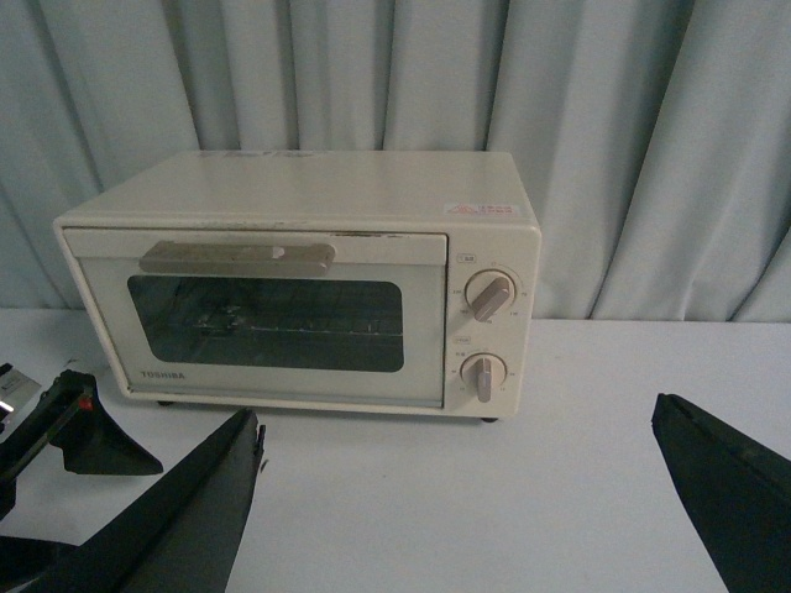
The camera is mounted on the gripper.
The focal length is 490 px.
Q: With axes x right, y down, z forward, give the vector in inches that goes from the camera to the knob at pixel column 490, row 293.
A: (2.6, -0.3, 13.7)
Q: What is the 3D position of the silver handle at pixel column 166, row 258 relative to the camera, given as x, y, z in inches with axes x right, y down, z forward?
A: (-6.4, -1.2, 13.6)
